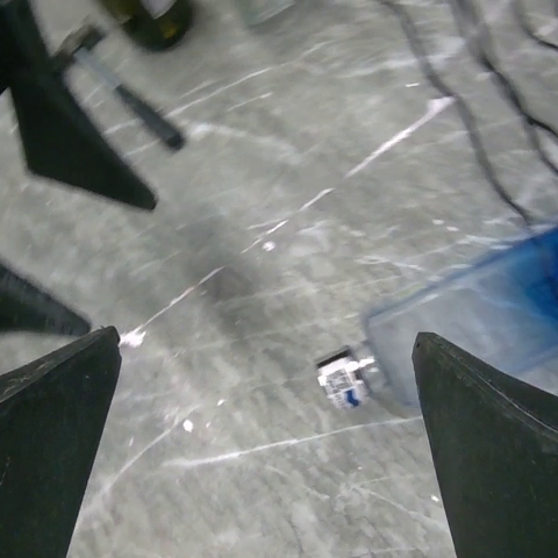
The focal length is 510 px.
- If the black tool handle were pushed directly toward the centre of the photo, which way would it move in the image, right or left?
- right
- Which way should the black tool handle be pushed to move it toward the middle of the photo, left or right?
- right
